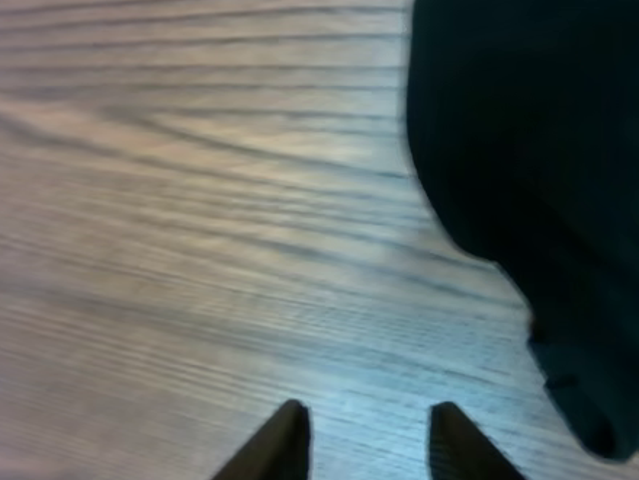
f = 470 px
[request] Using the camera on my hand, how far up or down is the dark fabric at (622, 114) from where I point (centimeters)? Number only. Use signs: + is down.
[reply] -5.1
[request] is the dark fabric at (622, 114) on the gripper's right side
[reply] Yes
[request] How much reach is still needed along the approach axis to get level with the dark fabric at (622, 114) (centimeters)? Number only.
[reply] 6.7
